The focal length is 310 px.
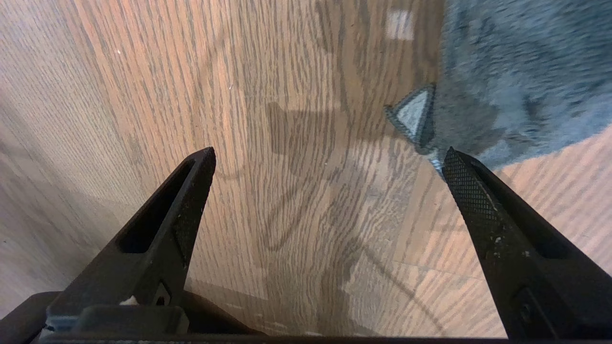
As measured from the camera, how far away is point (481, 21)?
107mm

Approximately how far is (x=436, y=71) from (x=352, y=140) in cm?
6.7

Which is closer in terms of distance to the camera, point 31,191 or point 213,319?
point 31,191

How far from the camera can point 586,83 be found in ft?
0.326

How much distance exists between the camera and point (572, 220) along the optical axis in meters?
0.205

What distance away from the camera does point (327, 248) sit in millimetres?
291

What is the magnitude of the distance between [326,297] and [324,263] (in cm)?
6.2

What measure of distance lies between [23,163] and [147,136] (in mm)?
202

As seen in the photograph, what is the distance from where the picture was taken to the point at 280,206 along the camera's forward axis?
0.272 metres

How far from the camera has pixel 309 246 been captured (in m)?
0.295

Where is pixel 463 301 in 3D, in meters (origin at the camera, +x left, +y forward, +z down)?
(-0.148, 0.287, 0.126)

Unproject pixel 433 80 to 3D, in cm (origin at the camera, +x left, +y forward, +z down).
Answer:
(-7.3, 17.7, -5.0)

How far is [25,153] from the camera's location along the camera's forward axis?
1.082 ft

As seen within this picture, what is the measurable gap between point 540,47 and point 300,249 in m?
0.250

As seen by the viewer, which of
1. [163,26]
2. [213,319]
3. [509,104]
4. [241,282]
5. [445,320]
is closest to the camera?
[509,104]

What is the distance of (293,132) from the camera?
8.73 inches

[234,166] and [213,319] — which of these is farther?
[213,319]
